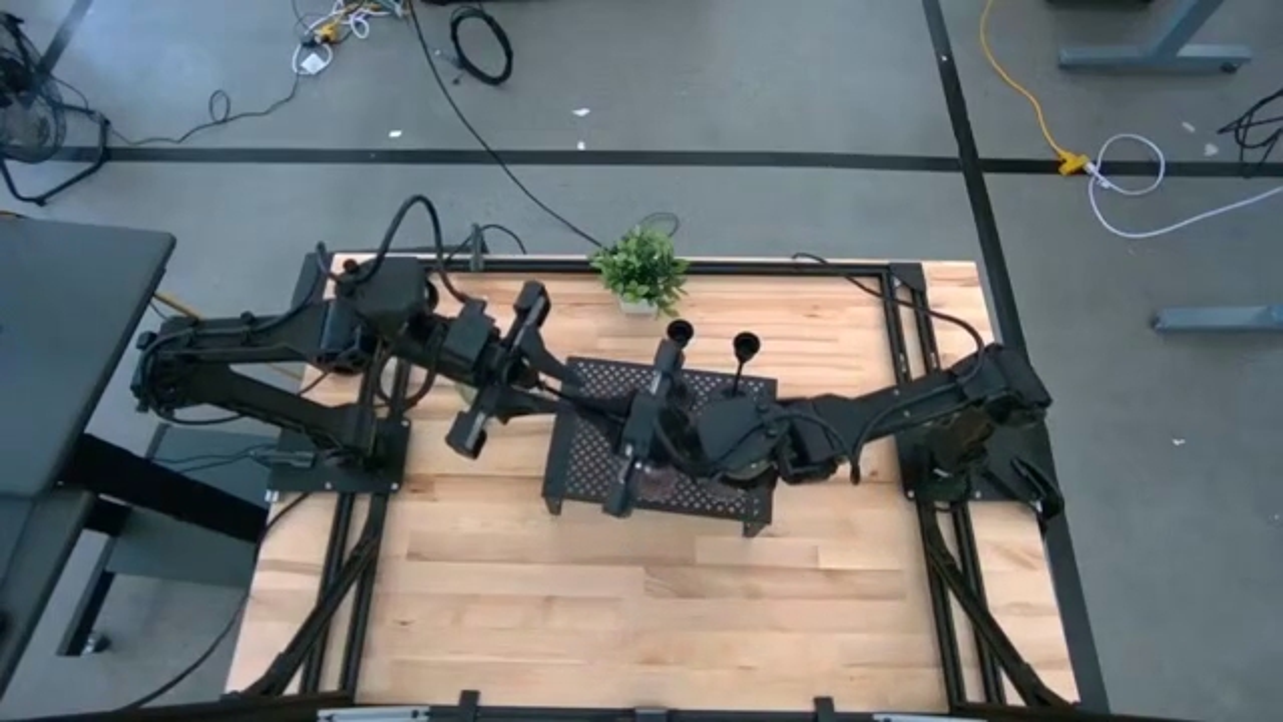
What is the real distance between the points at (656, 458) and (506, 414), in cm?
16.1
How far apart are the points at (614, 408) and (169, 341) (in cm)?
45.7
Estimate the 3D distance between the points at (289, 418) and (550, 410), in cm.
43.2
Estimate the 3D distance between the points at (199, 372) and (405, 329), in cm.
32.5
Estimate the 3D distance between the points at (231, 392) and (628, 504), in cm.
51.5
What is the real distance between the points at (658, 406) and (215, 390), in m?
0.54
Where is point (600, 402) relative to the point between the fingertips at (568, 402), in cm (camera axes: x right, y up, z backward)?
3.5, 0.1, 1.7
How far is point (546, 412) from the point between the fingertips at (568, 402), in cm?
5.0
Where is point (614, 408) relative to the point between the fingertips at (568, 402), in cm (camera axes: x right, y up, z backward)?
4.9, -0.4, 2.6
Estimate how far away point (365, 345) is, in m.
0.60
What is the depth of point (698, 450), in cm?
60.5
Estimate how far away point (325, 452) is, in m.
0.90
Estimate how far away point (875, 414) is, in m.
0.61
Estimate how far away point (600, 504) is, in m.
0.61
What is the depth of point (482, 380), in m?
0.61
